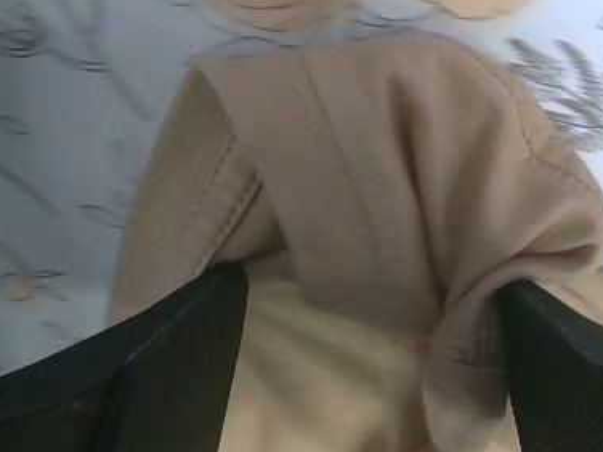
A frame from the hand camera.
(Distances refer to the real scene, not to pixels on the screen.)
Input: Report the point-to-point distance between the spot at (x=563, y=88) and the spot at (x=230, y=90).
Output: 7.1 cm
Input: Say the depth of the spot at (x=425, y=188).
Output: 13.1 cm
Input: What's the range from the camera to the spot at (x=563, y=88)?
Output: 13.0 cm
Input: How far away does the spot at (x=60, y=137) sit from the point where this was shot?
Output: 14.0 cm
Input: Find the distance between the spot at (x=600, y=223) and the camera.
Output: 13.2 cm
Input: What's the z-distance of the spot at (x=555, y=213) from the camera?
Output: 12.7 cm
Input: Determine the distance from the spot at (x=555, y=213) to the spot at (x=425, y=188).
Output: 2.8 cm
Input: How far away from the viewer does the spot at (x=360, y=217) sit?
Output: 13.3 cm
